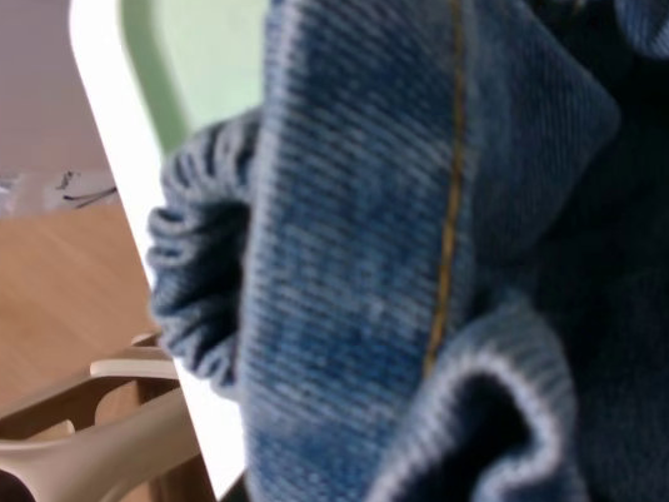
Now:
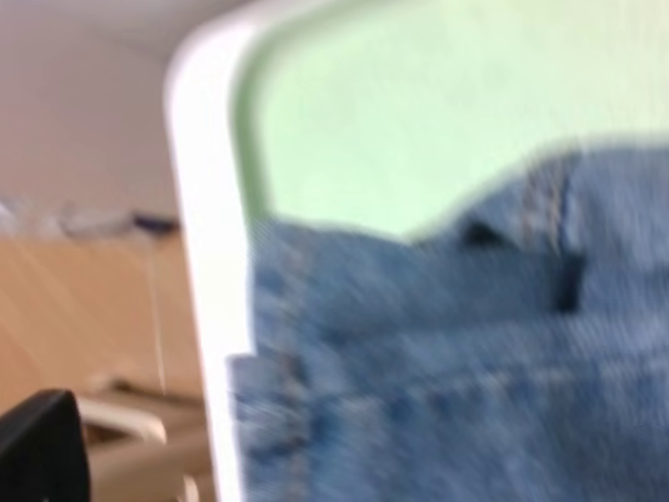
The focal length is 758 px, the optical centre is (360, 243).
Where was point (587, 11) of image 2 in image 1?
out of view
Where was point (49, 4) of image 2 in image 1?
out of view
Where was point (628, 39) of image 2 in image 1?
out of view
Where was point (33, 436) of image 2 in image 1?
on the gripper
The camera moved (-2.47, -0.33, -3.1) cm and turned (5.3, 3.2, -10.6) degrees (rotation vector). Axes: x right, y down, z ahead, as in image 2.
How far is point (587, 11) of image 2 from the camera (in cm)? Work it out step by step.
Same point in image 1: out of view, so can't triangulate
Estimated depth ≈ 22.6 cm
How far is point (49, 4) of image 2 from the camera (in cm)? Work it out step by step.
Same point in image 1: out of view, so can't triangulate
Estimated depth ≈ 28.8 cm
